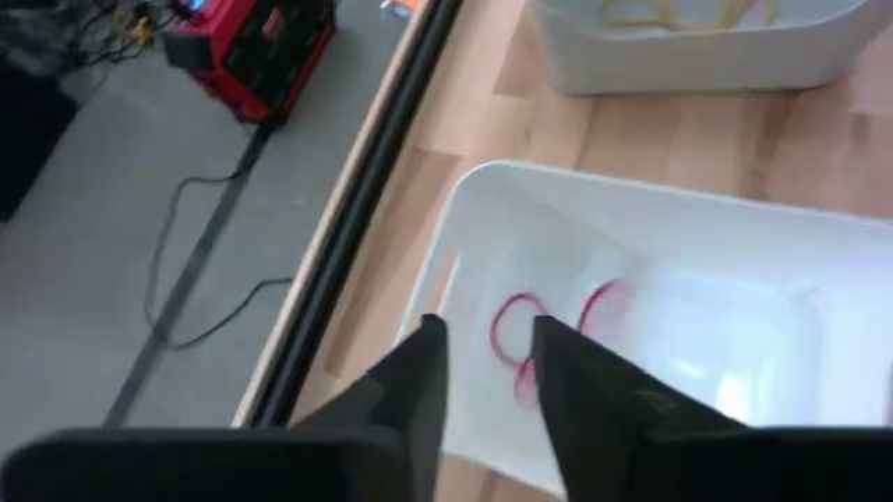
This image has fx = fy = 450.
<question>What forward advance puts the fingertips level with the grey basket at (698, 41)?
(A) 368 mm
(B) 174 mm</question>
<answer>(B) 174 mm</answer>
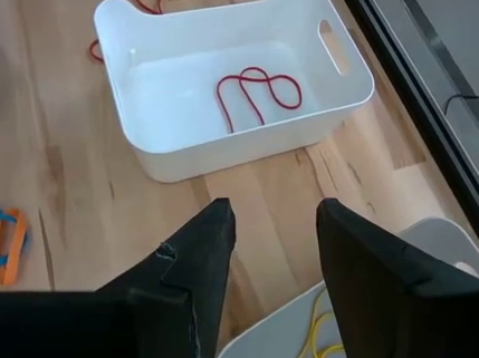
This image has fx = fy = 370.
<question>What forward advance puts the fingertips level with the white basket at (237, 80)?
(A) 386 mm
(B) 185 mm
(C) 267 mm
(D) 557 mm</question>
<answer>(C) 267 mm</answer>
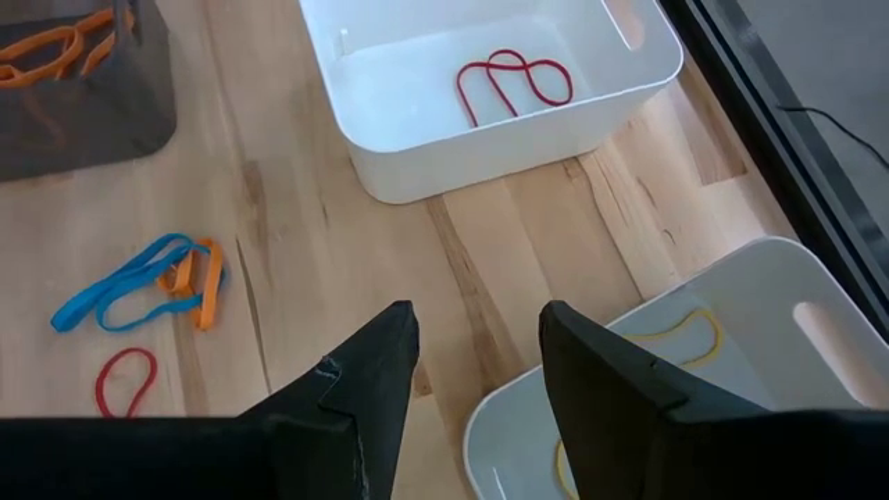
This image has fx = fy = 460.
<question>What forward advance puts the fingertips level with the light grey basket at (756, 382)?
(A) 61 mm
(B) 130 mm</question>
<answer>(B) 130 mm</answer>
